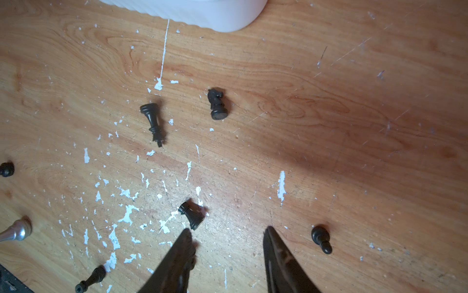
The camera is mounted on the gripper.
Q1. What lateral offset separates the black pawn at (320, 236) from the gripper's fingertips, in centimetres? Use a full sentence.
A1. To line the gripper up with the black pawn at (320, 236), it needs to move 8 cm right.

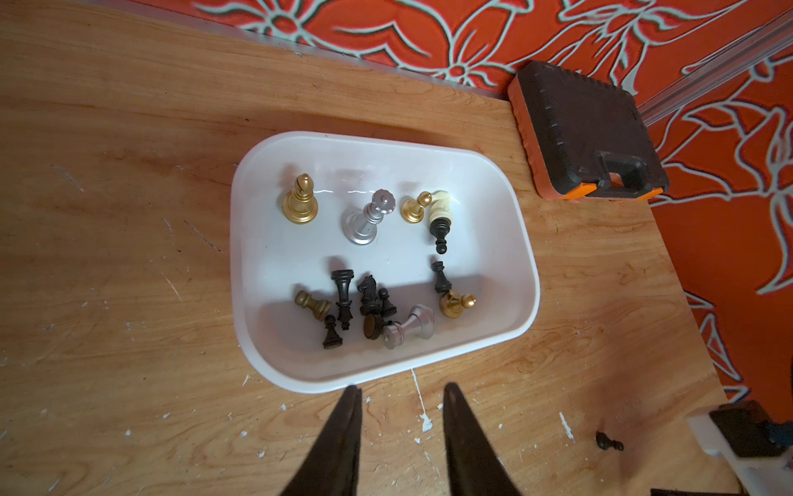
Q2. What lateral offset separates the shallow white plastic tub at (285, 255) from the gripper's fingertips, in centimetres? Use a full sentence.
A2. To line the gripper up with the shallow white plastic tub at (285, 255), it needs to move 10 cm left.

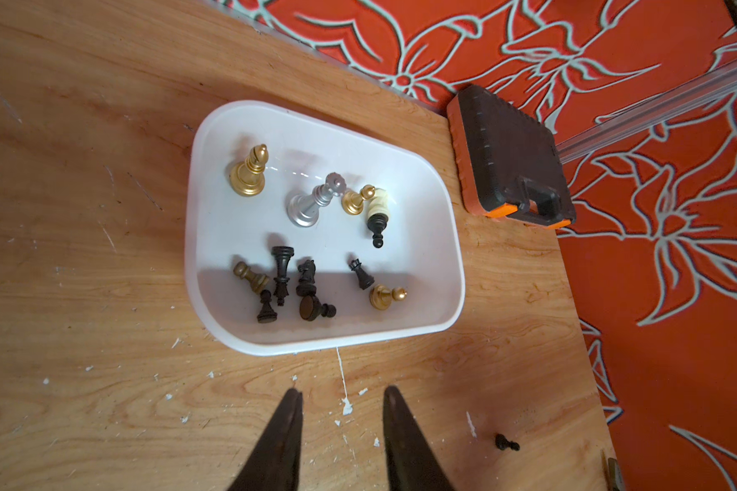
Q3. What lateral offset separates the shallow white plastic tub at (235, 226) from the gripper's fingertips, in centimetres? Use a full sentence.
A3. To line the gripper up with the shallow white plastic tub at (235, 226), it needs to move 9 cm left.

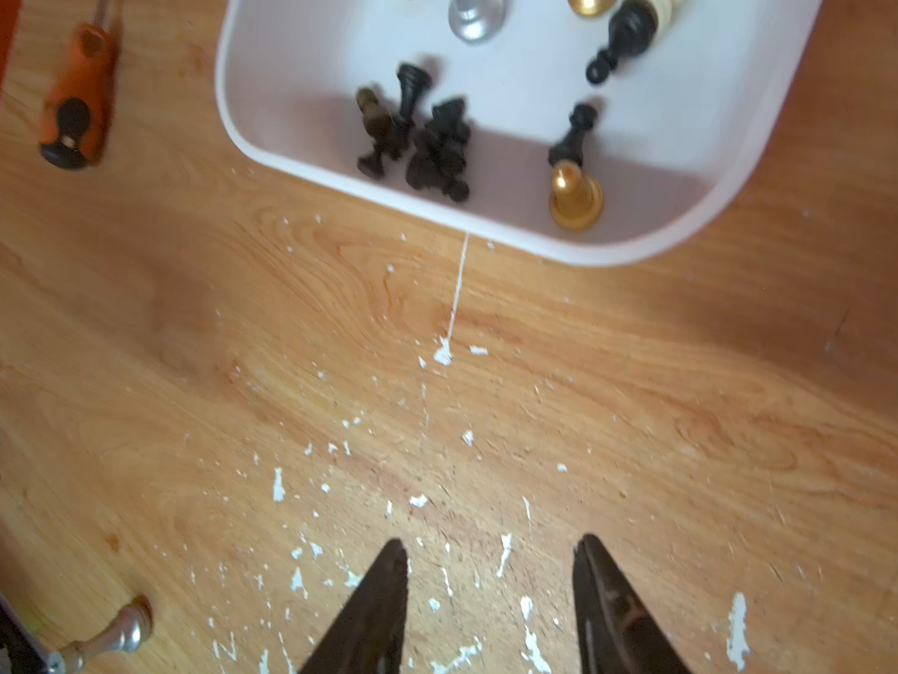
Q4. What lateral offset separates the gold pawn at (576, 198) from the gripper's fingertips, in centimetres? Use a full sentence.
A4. To line the gripper up with the gold pawn at (576, 198), it needs to move 4 cm right.

